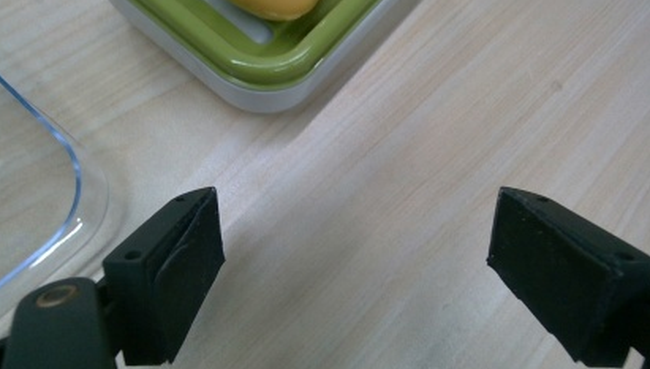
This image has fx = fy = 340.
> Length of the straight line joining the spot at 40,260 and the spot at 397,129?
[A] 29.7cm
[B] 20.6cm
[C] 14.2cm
C
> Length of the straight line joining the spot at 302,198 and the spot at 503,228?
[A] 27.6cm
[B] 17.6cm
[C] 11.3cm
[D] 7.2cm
D
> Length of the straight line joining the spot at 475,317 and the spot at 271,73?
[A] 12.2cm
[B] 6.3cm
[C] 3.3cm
A
